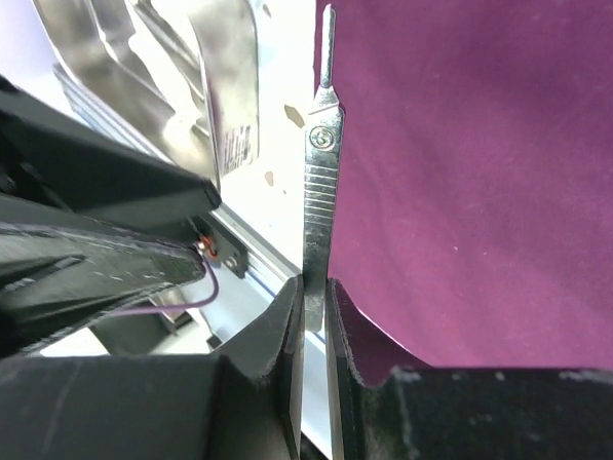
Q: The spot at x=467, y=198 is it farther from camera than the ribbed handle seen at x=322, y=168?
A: yes
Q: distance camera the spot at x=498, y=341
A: 237 mm
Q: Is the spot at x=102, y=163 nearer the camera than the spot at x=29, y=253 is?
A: no
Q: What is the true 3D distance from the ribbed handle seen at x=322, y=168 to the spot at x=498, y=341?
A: 191 mm
